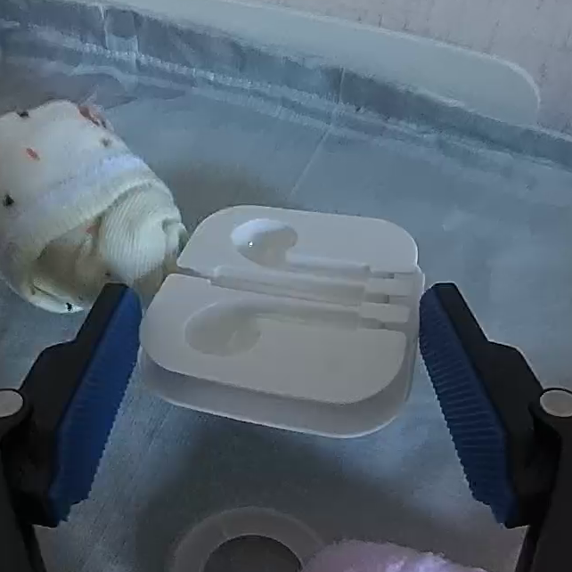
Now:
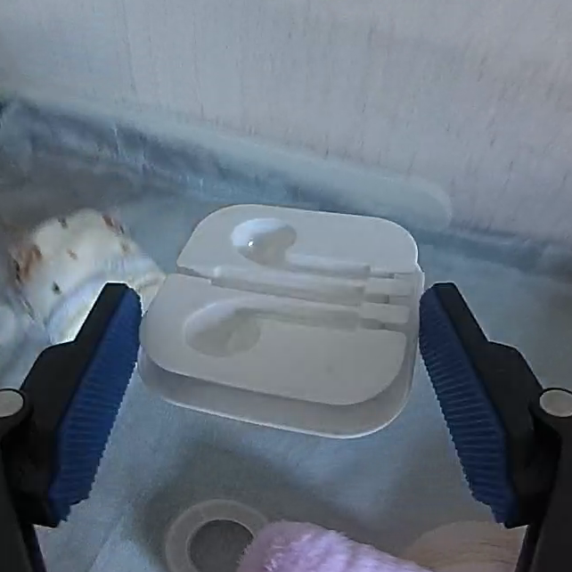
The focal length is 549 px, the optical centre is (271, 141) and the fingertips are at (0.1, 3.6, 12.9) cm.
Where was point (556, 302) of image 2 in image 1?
out of view
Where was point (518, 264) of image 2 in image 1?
out of view
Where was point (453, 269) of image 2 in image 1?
[536, 186]
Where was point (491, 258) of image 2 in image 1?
out of view
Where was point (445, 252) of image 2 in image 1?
[529, 159]
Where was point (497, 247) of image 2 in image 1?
out of view
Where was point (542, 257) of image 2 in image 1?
out of view
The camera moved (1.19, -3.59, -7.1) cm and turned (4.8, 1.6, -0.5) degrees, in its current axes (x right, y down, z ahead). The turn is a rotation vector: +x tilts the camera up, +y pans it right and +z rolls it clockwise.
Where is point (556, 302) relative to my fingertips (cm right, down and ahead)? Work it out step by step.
Same point in image 1: out of view, so can't triangulate
Estimated depth: about 27.9 cm
Right of the camera: about 16.6 cm
Down from the camera: about 9.4 cm
From the fingertips = (right, down, depth) - fingertips = (16.6, 9.4, 27.9) - (0.1, 3.6, 12.9) = (16.5, 5.8, 15.0) cm
Is that point where the fingertips would close? no
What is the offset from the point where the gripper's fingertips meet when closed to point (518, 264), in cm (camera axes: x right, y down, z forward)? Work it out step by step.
Same point in image 1: out of view, so can't triangulate
Estimated depth: about 29.2 cm
Right of the camera: about 14.5 cm
Down from the camera: about 7.2 cm
From the fingertips = (right, down, depth) - fingertips = (14.5, 7.2, 29.2) - (0.1, 3.6, 12.9) = (14.4, 3.6, 16.3) cm
Is that point where the fingertips would close? no
